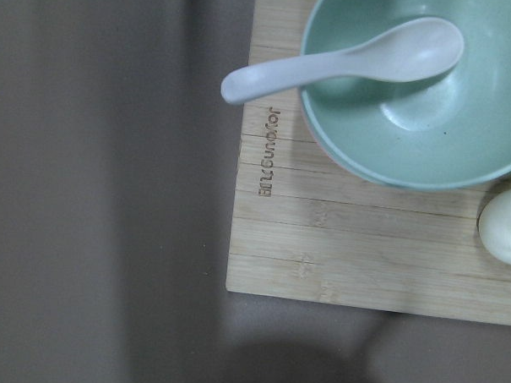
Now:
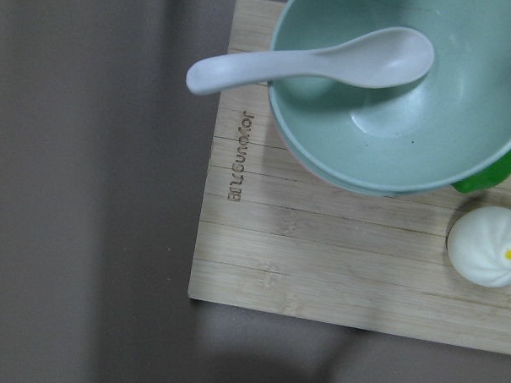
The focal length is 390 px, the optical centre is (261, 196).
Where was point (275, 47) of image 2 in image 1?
[305, 51]
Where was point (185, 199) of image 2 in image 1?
[217, 196]
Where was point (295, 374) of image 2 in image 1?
[332, 357]
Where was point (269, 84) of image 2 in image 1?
[301, 88]
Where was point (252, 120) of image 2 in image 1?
[278, 116]
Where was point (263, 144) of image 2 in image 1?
[290, 139]
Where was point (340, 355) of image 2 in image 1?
[376, 337]
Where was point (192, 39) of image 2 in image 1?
[214, 37]
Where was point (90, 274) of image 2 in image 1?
[132, 273]
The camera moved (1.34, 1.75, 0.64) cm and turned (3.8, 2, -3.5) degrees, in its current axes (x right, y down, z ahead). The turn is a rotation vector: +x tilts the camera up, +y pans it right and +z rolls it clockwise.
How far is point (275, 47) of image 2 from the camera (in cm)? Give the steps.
In image 1: (305, 51)
Lens distortion: small
With the camera's turn undone = (305, 51) rotated by (-3.8, -2, 3.5) degrees = (298, 83)
Shift in y = 83 − 47 = 36 px
Pixels from centre = 83 − 196 = -113 px
Depth = (focal length × move down − pixels from centre × move ahead) ÷ shift = (390 × 1.75 − (-113) × 0.64) ÷ 36 = (682.5 − (-72.32)) ÷ 36 = 754.82 ÷ 36 = 21.0 cm
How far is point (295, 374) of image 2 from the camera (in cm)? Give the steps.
In image 1: (332, 357)
Lens distortion: small
With the camera's turn undone = (332, 357) rotated by (-3.8, -2, 3.5) degrees = (309, 391)
Shift in y = 391 − 374 = 17 px
Pixels from centre = 391 − 196 = 195 px
Depth = (focal length × move down − pixels from centre × move ahead) ÷ shift = (390 × 1.75 − 195 × 0.64) ÷ 17 = (682.5 − 124.8) ÷ 17 = 557.7 ÷ 17 = 32.8 cm
